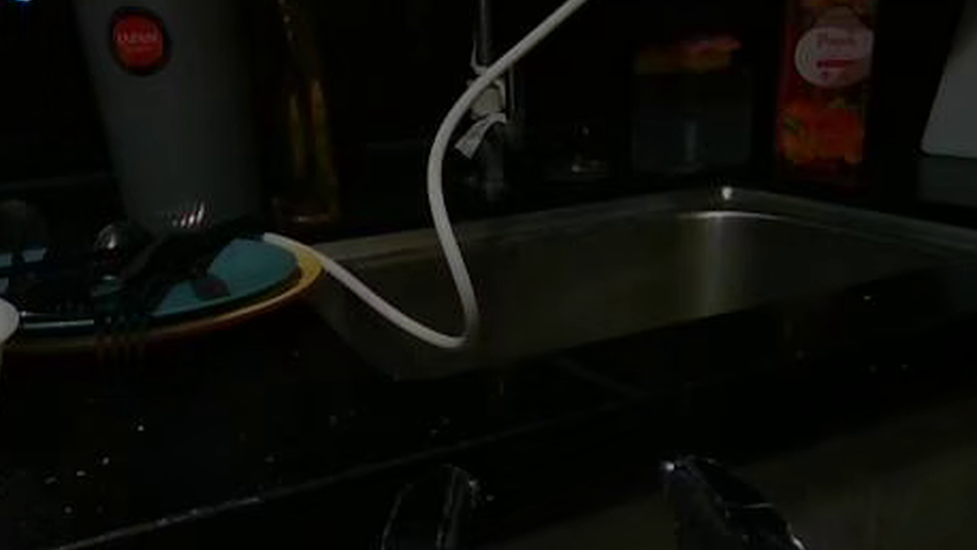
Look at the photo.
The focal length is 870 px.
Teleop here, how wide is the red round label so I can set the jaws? 4.2 cm.
